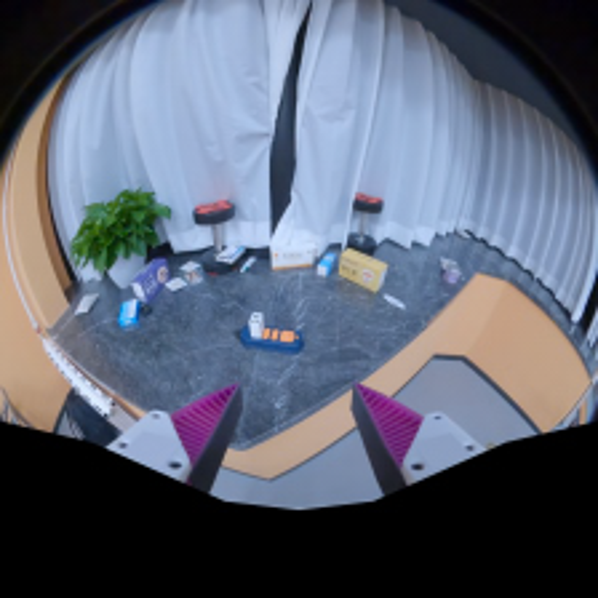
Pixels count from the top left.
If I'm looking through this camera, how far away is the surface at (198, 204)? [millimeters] 827
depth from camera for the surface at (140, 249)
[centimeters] 70.8
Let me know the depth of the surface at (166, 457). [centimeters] 6.3
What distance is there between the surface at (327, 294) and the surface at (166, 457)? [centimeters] 78.0
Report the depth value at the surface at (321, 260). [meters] 1.006
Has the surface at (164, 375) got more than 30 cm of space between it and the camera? Yes.
